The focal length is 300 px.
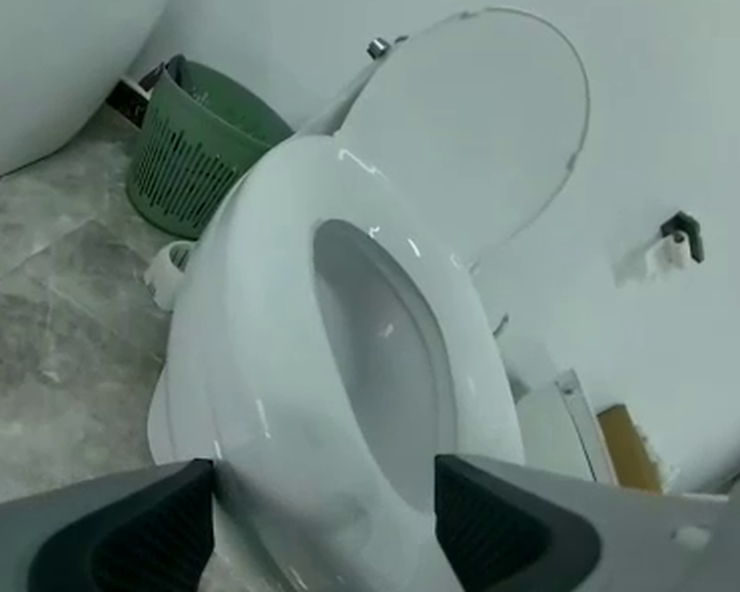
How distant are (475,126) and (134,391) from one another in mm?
685

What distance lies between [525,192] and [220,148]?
0.55m

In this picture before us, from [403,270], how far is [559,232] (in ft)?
2.45

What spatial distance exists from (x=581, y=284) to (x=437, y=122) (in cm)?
87.1

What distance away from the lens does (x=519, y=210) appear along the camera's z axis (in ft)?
1.64

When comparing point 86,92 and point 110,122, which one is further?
point 110,122

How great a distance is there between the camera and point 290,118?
0.74 metres

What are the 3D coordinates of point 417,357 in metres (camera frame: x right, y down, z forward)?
(0.059, 0.075, 0.365)

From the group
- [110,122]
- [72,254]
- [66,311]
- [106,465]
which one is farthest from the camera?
[110,122]

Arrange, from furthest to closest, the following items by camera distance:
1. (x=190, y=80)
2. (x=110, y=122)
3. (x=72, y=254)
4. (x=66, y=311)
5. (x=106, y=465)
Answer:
1. (x=110, y=122)
2. (x=190, y=80)
3. (x=72, y=254)
4. (x=66, y=311)
5. (x=106, y=465)

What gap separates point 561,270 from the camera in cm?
95.1

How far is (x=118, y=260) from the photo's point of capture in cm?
47.4

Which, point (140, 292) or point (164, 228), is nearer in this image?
point (140, 292)

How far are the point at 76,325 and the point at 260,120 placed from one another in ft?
2.18

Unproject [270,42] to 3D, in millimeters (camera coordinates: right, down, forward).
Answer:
(-234, -657, 623)

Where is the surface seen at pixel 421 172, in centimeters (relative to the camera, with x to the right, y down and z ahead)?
(8.2, -19.0, 45.0)

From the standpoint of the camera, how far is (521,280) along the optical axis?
0.98 m

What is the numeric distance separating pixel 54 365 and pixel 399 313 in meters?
0.53

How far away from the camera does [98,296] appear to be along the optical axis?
409 millimetres

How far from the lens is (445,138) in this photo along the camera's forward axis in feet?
1.42

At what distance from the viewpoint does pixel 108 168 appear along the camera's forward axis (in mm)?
553

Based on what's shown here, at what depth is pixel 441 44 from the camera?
0.37m

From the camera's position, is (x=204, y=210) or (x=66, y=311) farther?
(x=204, y=210)
